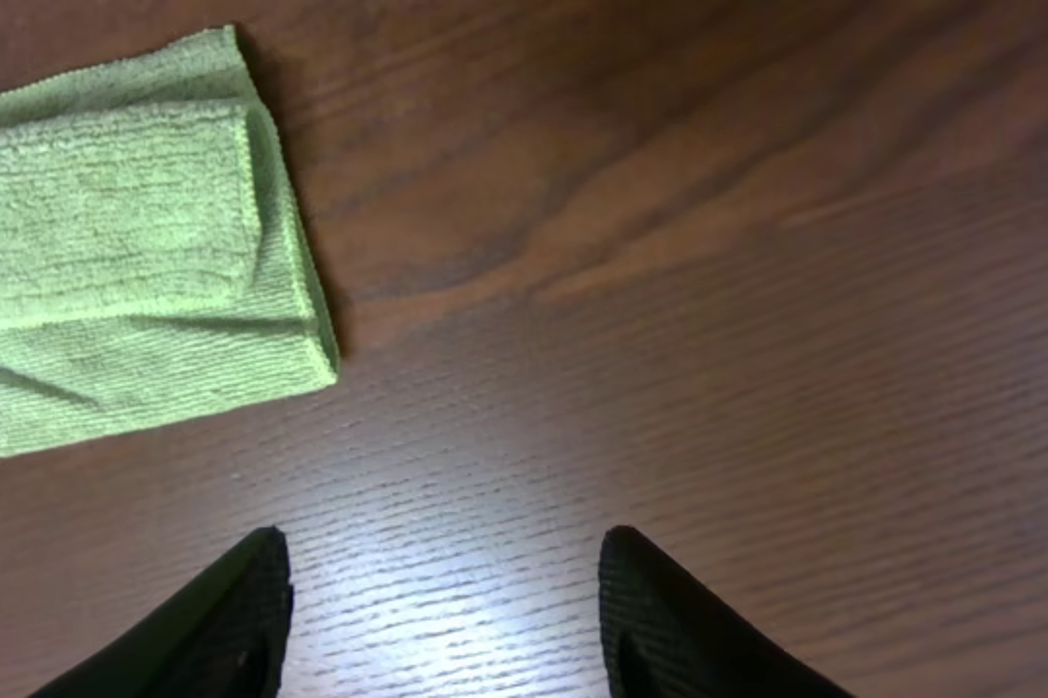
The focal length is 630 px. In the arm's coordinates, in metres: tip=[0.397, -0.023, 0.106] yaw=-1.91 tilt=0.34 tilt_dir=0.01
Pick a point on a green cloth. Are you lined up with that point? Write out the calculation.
Green cloth: at (74, 297)
Spot straight below the gripper: (482, 413)
Error right in the image: about -0.146 m
Error up in the image: about 0.038 m
Image right, in the arm's axes = (cos(yaw), sin(yaw)) = (cos(-1.91), sin(-1.91)) = (-0.333, -0.943)
Image up, in the arm's axes = (-sin(yaw), cos(yaw)) = (0.943, -0.333)
Move = error right * image right + error up * image up = -0.146 * (-0.333, -0.943) + 0.038 * (0.943, -0.333) = (0.084, 0.125) m
New position = tip + move = (0.397, -0.023) + (0.084, 0.125) = (0.481, 0.102) m
Length of the move = sqrt(0.084^2 + 0.125^2) = 0.151 m
Lined up (within 0.02 m)? 0.151 >= 0.02, so no
